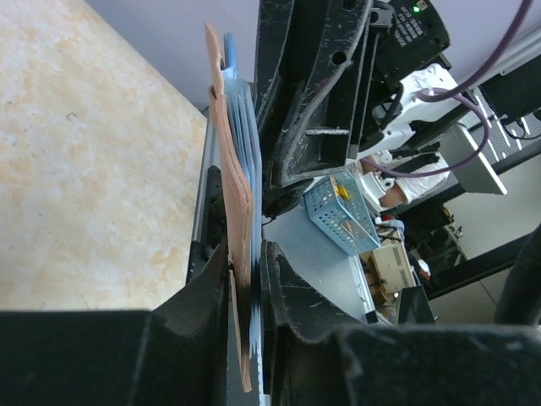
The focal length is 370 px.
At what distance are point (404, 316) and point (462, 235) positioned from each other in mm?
3026

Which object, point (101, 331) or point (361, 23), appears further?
point (361, 23)

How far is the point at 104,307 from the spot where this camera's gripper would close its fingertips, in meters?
0.229

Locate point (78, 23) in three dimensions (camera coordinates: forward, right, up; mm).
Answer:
(514, -281, 263)

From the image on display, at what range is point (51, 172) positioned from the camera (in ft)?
1.118

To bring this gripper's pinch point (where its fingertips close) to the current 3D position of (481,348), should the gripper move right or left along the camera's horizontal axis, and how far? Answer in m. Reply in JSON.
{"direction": "right", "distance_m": 0.027}

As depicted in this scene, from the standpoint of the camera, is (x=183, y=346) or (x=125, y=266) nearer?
(x=183, y=346)

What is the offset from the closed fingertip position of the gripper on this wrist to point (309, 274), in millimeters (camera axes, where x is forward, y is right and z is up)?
(561, 83, -118)

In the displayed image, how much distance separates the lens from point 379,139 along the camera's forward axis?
0.365 metres

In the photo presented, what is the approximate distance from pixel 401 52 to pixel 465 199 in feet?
19.508

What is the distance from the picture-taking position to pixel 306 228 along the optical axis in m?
0.827

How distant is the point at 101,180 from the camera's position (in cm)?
39.2

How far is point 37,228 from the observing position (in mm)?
299

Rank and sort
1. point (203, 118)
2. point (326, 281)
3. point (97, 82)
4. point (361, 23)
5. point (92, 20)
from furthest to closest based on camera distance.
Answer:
point (326, 281), point (203, 118), point (92, 20), point (97, 82), point (361, 23)

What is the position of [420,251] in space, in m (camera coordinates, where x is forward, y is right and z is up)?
(5.828, 2.334, -0.760)

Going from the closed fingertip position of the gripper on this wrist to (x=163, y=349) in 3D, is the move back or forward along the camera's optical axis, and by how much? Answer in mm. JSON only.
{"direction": "back", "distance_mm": 109}

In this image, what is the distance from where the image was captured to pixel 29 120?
1.152 ft

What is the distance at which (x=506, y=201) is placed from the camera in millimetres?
4647

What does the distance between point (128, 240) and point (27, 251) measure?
0.107 m

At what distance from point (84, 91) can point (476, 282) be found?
15.083ft

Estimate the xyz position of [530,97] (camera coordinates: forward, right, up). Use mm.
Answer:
(847, 583, 237)

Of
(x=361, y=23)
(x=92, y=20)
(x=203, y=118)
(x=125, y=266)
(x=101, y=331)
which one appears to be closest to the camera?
(x=101, y=331)

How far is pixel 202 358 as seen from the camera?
0.165ft

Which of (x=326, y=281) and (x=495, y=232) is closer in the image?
(x=326, y=281)

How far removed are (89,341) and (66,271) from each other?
0.317 m

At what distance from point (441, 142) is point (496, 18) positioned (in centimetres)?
44.1

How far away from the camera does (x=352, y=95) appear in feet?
0.699
